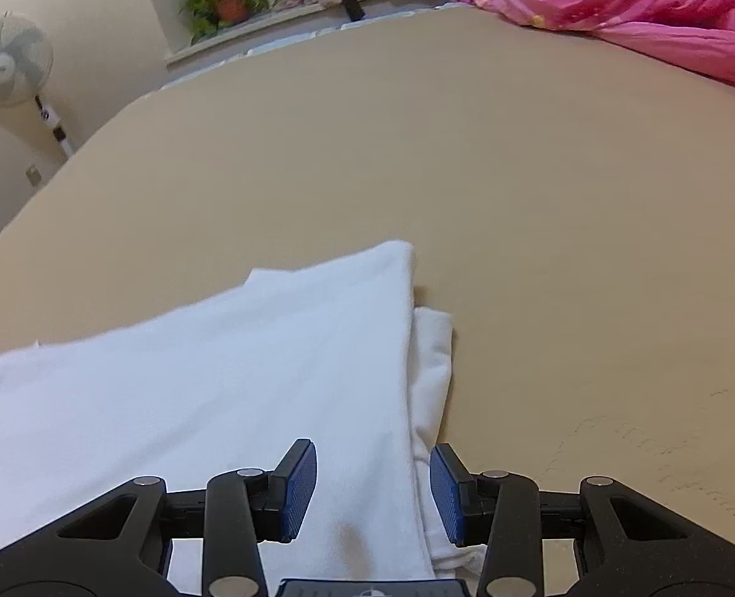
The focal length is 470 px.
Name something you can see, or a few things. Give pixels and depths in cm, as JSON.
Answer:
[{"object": "tan mattress", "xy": [567, 203], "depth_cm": 35.8}, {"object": "pink quilt", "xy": [693, 2], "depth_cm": 56.3}]

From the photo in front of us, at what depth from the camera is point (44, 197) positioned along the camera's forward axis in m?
0.846

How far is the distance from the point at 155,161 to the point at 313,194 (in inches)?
16.00

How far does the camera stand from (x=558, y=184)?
383 millimetres

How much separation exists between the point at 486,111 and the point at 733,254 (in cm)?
34.8

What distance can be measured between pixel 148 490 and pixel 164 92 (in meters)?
1.484

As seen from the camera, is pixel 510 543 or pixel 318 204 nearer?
pixel 510 543

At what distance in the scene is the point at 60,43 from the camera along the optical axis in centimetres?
155.8

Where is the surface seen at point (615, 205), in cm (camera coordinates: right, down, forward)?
(20.1, -8.0, 34.4)

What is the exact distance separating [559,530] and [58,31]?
7.829 ft

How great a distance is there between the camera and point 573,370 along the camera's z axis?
0.787 ft

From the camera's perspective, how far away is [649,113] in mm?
469

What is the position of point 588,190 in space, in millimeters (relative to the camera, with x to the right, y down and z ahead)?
(188, -95, 367)

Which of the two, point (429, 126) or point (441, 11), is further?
point (441, 11)

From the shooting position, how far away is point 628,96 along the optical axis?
1.698 feet

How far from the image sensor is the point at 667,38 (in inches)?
23.51

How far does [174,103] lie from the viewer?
1.061 metres

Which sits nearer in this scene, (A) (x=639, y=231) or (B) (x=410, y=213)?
(A) (x=639, y=231)
